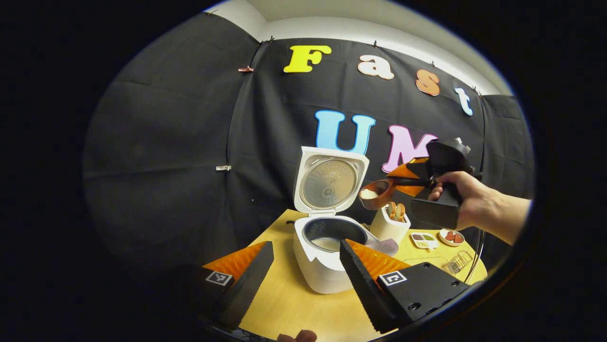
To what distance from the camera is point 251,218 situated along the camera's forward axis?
940mm

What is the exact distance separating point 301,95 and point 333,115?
22.4cm

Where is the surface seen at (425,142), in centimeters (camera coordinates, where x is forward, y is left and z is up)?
(65.6, -69.4, 21.0)

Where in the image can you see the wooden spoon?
(374, 193)

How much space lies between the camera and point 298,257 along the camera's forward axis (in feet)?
1.29

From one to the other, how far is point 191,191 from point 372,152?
974 millimetres

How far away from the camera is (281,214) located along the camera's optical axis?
0.94m

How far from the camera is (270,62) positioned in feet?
2.36

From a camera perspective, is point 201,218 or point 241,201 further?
point 241,201

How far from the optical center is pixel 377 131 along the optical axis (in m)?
0.72

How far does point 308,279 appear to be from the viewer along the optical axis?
12.31 inches

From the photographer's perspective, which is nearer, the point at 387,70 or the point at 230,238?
the point at 387,70

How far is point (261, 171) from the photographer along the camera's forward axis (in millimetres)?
872

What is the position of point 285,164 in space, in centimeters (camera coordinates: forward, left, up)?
(83.5, 11.6, 6.1)

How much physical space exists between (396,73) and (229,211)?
1474 mm

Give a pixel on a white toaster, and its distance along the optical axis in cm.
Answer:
(388, 226), 48.2 cm

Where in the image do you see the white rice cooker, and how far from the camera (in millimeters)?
(323,266), 253 millimeters

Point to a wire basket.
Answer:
(456,264)

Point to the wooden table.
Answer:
(285, 304)

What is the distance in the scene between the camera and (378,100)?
67.9 centimetres

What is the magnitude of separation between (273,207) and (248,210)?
0.596 feet
